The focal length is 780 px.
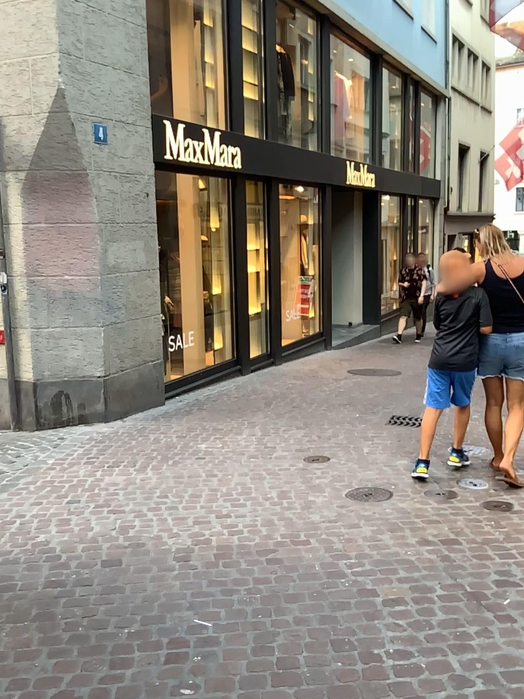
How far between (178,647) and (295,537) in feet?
4.10

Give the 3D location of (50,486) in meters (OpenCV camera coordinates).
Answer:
(-1.33, 0.86, 4.95)

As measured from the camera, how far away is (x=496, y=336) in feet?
15.8

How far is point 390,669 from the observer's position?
8.57ft

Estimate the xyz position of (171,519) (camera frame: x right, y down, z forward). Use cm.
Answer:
(-49, 92, 426)

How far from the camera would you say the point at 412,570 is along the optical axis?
3.48 meters

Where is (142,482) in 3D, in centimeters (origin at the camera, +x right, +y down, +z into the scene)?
(-76, 85, 500)

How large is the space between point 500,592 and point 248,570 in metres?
1.10

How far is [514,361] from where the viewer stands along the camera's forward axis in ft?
15.8

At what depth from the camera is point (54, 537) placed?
4.00m

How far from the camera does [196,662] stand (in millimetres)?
2695

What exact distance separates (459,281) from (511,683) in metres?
2.79

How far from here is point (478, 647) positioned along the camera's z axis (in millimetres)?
2743

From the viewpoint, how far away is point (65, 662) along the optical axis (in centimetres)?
272

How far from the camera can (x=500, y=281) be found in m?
4.76
